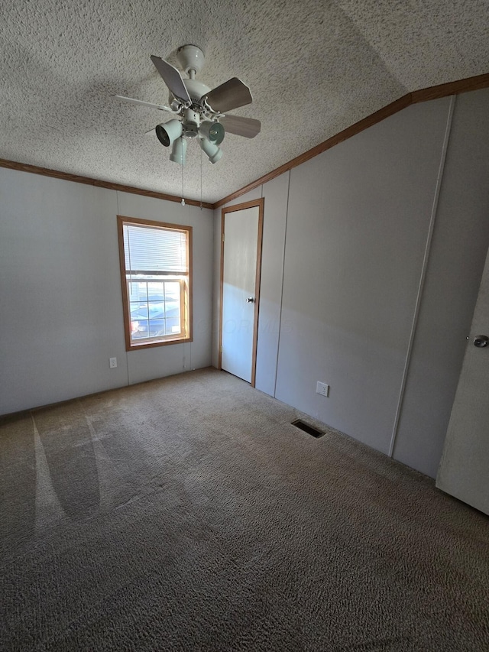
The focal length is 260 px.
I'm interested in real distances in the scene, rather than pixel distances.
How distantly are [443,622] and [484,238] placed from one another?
6.36ft

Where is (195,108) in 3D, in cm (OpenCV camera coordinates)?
(-25, -111, 133)

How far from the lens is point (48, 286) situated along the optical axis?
8.46 feet

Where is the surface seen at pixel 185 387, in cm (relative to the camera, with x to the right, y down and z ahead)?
(-74, 77, 328)

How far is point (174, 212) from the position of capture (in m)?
3.28

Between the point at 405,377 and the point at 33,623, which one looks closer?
the point at 33,623

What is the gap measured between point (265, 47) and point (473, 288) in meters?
1.84

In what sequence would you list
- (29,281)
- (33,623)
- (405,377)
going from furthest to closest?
(29,281), (405,377), (33,623)

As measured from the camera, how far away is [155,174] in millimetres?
2617

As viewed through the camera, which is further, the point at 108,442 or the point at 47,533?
the point at 108,442

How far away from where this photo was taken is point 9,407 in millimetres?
2516

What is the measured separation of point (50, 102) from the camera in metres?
1.62

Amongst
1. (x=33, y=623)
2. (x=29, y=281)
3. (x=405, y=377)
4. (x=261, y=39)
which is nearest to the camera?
(x=33, y=623)

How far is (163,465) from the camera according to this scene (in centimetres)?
196

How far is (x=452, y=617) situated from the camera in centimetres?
113

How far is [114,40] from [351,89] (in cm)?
141

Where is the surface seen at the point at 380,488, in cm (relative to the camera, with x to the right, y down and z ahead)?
(94, 113, 181)

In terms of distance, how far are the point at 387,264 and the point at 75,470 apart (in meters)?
2.77

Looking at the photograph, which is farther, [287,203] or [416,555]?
[287,203]

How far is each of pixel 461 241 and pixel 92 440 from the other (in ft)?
10.2

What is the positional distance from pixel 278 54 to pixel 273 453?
104 inches

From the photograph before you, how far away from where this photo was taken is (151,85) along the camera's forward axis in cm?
155

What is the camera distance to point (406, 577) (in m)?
1.28
